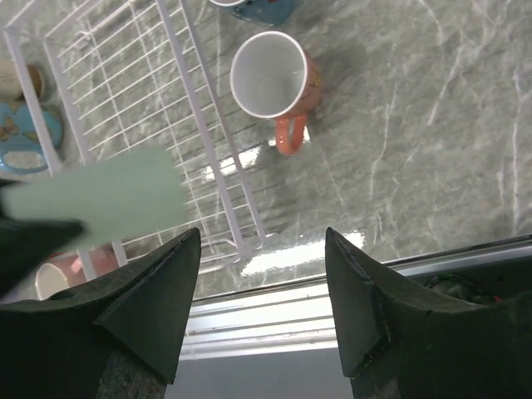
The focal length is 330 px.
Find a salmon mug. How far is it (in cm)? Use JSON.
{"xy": [276, 79], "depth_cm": 40.6}
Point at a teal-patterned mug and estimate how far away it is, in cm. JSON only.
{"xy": [19, 137], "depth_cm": 53.6}
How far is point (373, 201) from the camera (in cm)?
38.9
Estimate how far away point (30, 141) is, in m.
0.554
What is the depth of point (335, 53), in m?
0.383
